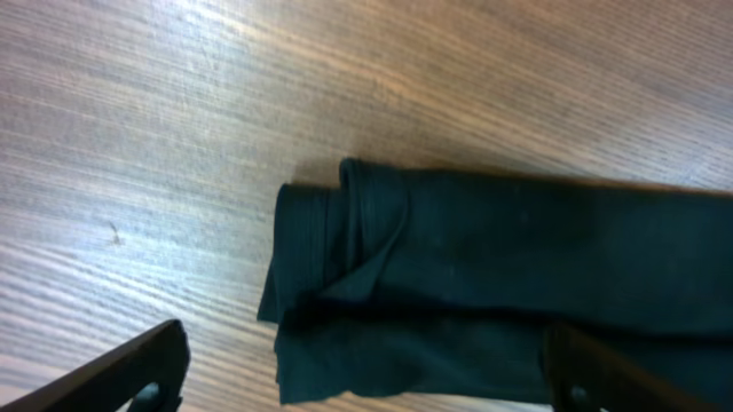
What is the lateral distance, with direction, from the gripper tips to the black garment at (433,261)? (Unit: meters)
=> right 0.034
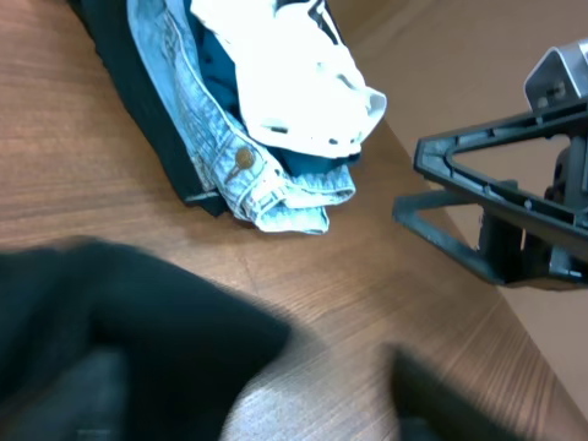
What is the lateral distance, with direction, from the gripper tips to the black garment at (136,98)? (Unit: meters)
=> left 0.105
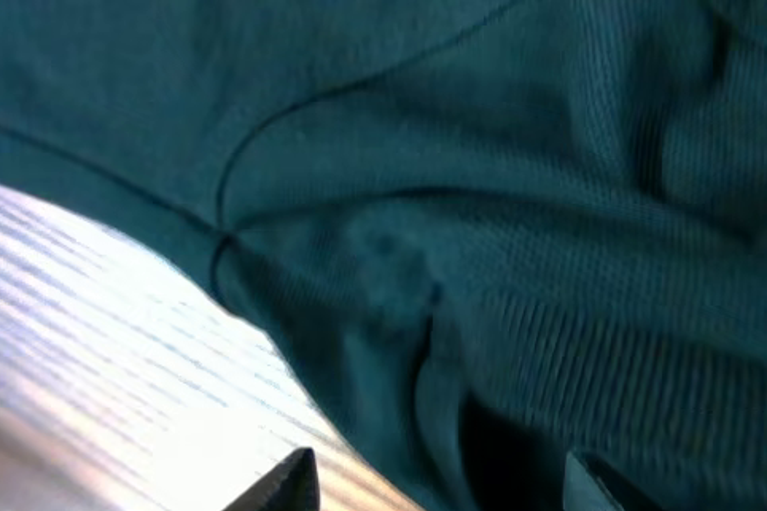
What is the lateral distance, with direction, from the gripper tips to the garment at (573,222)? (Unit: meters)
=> right 0.022
